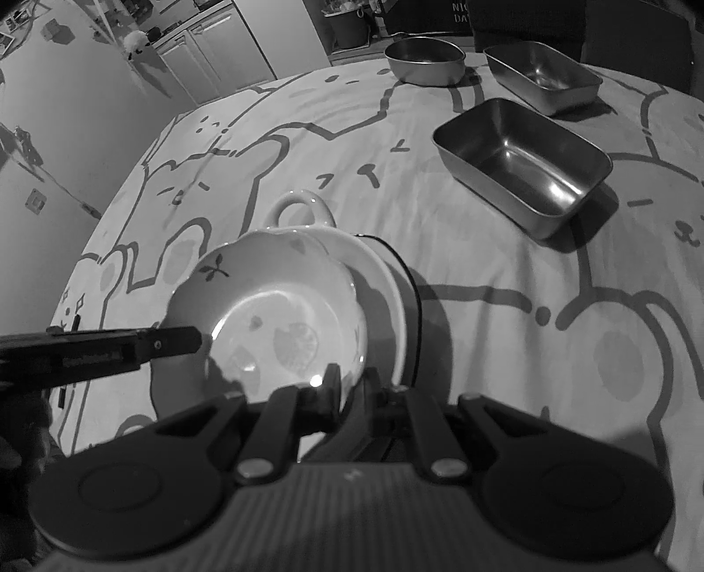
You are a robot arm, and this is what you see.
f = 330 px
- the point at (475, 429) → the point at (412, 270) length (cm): 18.3
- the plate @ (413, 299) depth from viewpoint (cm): 19.0
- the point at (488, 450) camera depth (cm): 6.3
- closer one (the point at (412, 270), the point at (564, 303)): point at (564, 303)
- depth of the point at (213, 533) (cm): 3.8
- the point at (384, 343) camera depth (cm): 15.1
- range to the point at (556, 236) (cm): 21.7
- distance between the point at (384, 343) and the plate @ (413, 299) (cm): 5.0
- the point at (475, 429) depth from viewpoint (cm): 7.2
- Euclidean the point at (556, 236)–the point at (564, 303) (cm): 5.7
